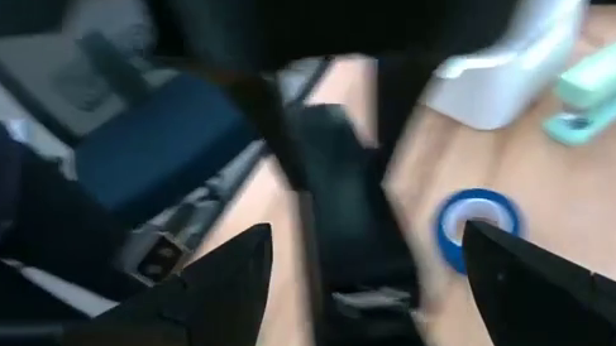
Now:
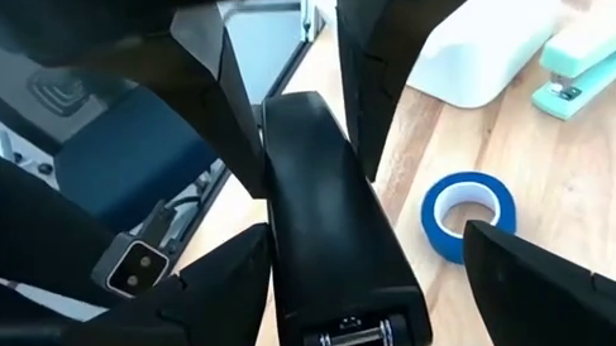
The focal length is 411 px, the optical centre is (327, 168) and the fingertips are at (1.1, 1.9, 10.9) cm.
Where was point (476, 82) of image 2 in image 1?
[492, 106]
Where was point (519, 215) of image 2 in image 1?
[527, 230]
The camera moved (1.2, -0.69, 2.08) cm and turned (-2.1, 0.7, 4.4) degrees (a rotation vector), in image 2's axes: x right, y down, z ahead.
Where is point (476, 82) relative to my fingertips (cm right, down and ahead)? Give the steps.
In image 1: (492, 106)
Lens distortion: small
Corrected for the turn = (492, 106) rotated by (2.1, -0.7, -4.4) degrees = (481, 78)
Shift in x = 481 − 476 = 5 px, too small to triangulate
Estimated depth ≈ 32.8 cm
Right of the camera = (x − centre x) × depth / focal length = (476 − 327) × 32.8 / 411 = 11.9 cm
Down from the camera = (y − centre y) × depth / focal length = (82 − 168) × 32.8 / 411 = -6.9 cm
Offset = (right, down, depth) − fingertips = (11.9, -6.9, 32.8) − (1.1, 1.9, 10.9) = (10.8, -8.8, 21.9) cm
Would closing now pinch that exact spot? no
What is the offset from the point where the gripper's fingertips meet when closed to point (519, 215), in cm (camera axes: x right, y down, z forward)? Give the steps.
In image 1: (527, 230)
Lens distortion: small, but there's too little parallax to triangulate reliably
Estimated depth ≈ 27.9 cm
Right of the camera = (x − centre x) × depth / focal length = (519 − 327) × 27.9 / 411 = 13.0 cm
Down from the camera = (y − centre y) × depth / focal length = (215 − 168) × 27.9 / 411 = 3.2 cm
Offset = (right, down, depth) − fingertips = (13.0, 3.2, 27.9) − (1.1, 1.9, 10.9) = (11.9, 1.3, 17.0) cm
Would closing now pinch that exact spot? no
